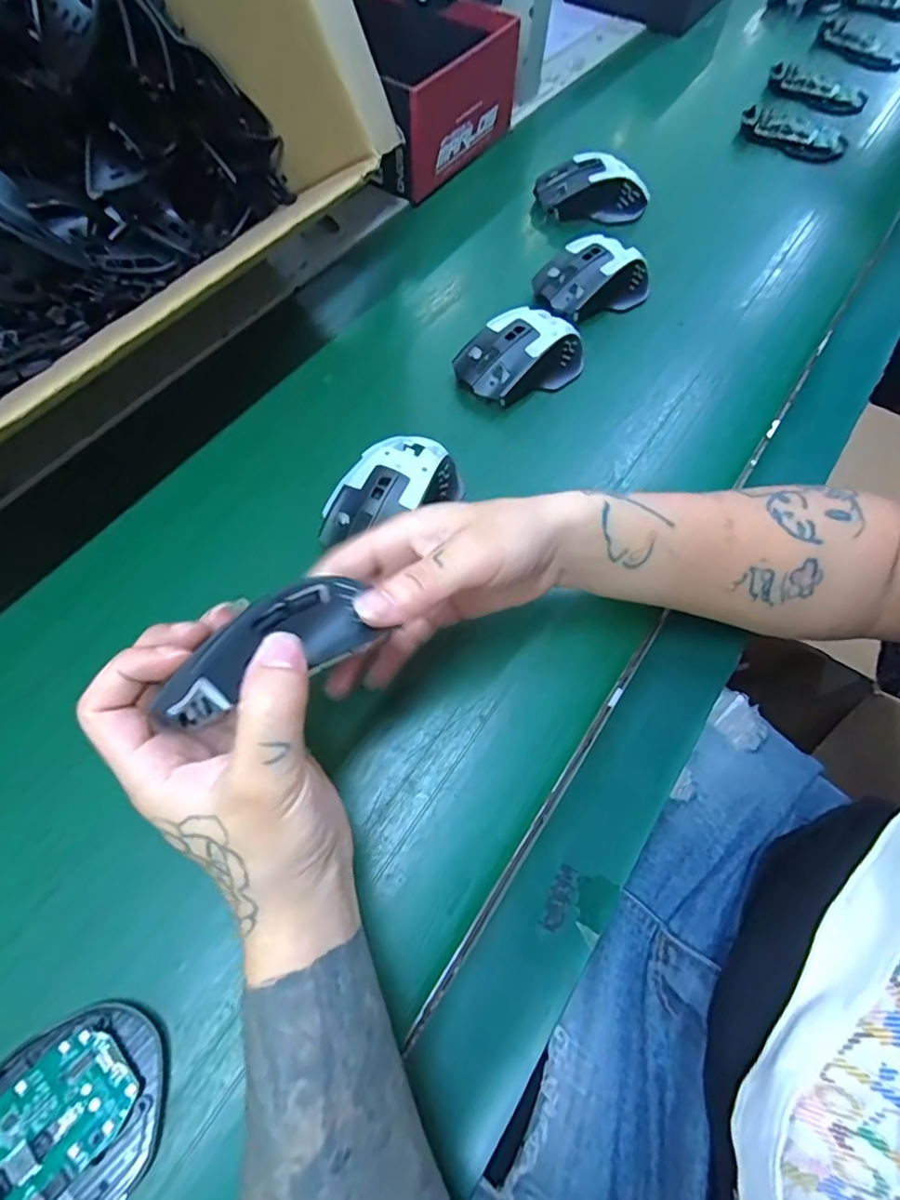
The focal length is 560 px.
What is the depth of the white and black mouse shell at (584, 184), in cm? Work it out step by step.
Edge pixels: (534, 185), (650, 194)
True span: about 11.3 cm
Span in pixels = sqrt((650 - 534)^2 + (194 - 185)^2) = 116 px
Distance = focal length * true span / span in pixels = 560 * 11.3 / 116 = 54.6 cm
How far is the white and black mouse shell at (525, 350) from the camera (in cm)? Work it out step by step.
Edge pixels: (452, 362), (582, 361)
True span: about 10.2 cm
Span in pixels = sqrt((582 - 452)^2 + (362 - 361)^2) = 130 px
Distance = focal length * true span / span in pixels = 560 * 10.2 / 130 = 43.9 cm
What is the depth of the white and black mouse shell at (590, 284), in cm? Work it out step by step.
Edge pixels: (532, 279), (649, 279)
True span: about 10.0 cm
Span in pixels = 649 - 532 = 117 px
Distance = focal length * true span / span in pixels = 560 * 10.0 / 117 = 47.9 cm
